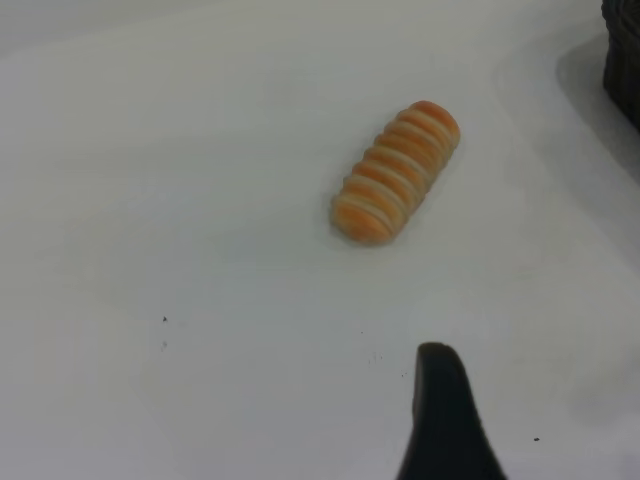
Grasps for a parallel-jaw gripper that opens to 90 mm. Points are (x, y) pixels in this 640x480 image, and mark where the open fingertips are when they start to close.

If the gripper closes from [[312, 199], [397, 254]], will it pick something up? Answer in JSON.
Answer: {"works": false, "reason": "off_balance"}

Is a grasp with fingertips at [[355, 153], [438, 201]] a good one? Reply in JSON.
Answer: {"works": true}

